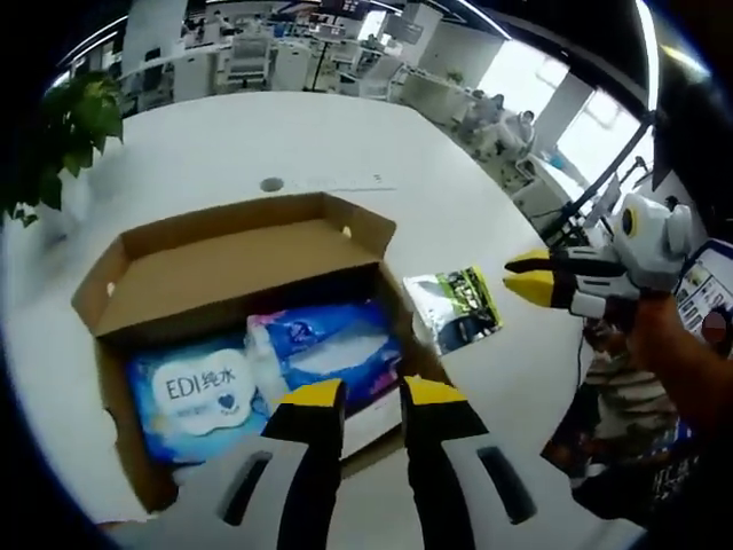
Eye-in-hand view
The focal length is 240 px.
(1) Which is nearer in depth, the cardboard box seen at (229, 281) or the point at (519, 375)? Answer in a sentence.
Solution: The nearer one is the cardboard box seen at (229, 281).
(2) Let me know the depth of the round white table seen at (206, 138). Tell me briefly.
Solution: Roughly 386 millimetres.
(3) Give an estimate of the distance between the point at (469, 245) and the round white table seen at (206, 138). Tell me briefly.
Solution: Around 624 millimetres, point to point.
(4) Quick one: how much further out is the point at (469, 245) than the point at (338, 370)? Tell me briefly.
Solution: Close to 267 millimetres.
